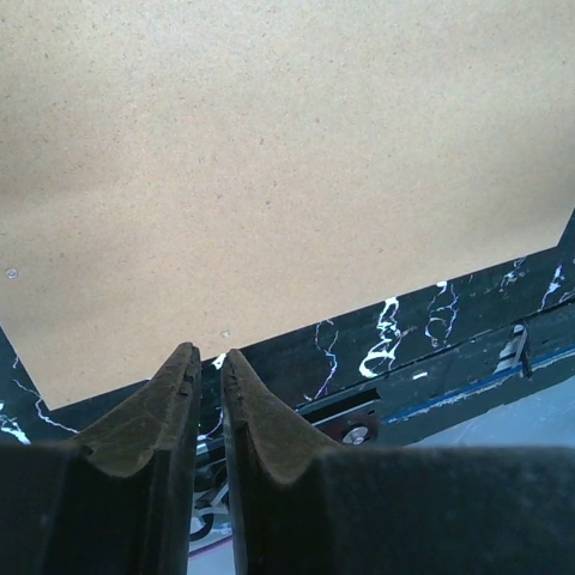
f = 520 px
Prompt: How much approach distance remains between the fingertips and the brown backing board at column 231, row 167?
Response: 8.4 cm

Prompt: How much lateral travel brings the tool tip in line with the brown backing board?
Response: 0.8 cm right

